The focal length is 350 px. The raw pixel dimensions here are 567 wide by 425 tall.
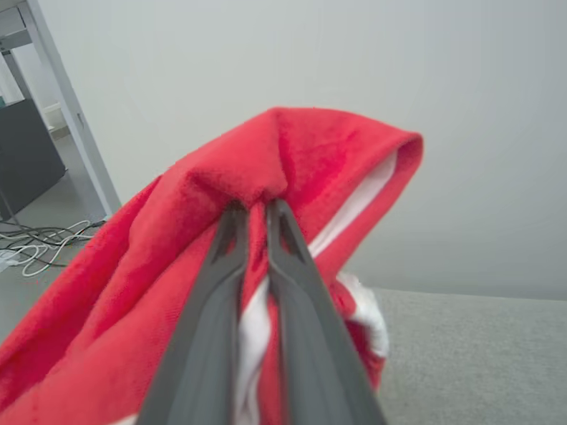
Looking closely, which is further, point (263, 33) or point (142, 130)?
point (142, 130)

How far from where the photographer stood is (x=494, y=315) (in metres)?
0.30

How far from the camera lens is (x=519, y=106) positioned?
437 millimetres

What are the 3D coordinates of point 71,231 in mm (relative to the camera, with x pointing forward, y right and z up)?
(1216, -752, -68)

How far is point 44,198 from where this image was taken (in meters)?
1.50

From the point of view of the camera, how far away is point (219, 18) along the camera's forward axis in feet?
1.60

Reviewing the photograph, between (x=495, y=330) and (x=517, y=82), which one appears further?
(x=517, y=82)

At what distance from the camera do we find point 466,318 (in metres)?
0.31

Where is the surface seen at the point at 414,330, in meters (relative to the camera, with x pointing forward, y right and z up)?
(0.301, 0.109, -0.097)

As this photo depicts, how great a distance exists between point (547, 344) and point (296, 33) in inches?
17.23

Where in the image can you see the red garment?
(109,297)

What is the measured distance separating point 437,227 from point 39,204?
1577 mm

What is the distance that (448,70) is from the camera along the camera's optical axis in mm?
439

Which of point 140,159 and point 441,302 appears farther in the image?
point 140,159

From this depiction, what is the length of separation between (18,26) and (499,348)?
95.0cm

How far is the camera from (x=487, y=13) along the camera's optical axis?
1.298ft

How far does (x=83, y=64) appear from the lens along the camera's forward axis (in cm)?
59.9

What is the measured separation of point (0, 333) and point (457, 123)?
3.697 ft
